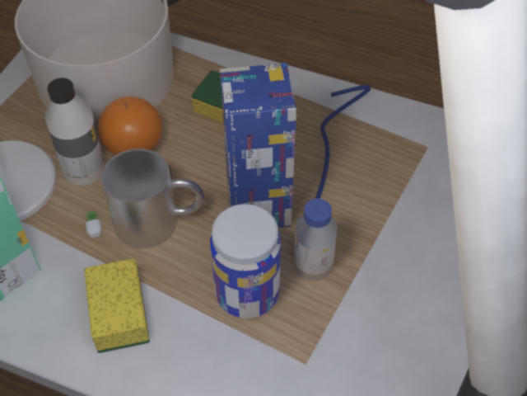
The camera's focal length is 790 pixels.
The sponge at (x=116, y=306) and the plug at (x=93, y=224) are 13.9 cm apart.
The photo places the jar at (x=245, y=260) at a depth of 79.9 cm.
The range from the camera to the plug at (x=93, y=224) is 96.0 cm.
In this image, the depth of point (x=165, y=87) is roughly 109.5 cm.
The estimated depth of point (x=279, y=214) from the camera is 94.9 cm.
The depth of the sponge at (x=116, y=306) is 86.1 cm.
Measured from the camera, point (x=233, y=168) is 86.8 cm away.
